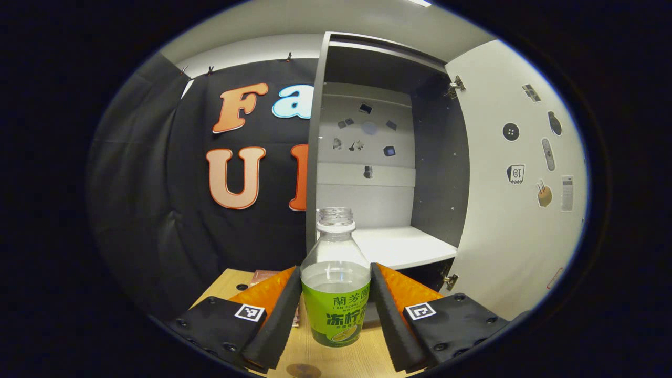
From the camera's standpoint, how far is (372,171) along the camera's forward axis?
0.578 metres

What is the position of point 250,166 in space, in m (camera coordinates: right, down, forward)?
(-0.387, -0.131, 0.687)

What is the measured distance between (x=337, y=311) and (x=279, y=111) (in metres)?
0.844

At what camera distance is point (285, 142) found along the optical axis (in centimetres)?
69.6

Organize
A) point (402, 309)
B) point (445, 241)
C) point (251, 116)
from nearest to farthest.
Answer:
point (402, 309) → point (445, 241) → point (251, 116)

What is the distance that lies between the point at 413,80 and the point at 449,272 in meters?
0.711

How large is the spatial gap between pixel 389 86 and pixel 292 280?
0.751 metres

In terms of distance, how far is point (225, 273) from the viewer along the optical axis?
0.596m

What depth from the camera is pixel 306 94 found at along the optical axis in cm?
69.6

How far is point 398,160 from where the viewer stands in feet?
1.927

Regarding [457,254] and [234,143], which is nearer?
[457,254]

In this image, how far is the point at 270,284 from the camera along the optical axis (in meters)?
0.103

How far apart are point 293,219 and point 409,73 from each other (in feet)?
2.603

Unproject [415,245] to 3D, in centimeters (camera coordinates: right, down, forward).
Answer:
(21.3, 16.5, 39.2)

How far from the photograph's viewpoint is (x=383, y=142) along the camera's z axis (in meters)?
0.580

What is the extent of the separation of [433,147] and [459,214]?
0.263 meters

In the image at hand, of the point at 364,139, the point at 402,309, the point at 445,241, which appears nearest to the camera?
the point at 402,309

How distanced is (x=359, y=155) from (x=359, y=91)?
31.5 cm

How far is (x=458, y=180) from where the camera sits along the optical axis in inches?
14.39

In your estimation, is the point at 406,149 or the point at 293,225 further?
the point at 293,225

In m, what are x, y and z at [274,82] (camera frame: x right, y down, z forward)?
(-0.327, -0.662, 0.676)

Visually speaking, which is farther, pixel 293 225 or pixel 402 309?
pixel 293 225

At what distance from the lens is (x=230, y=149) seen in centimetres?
67.5
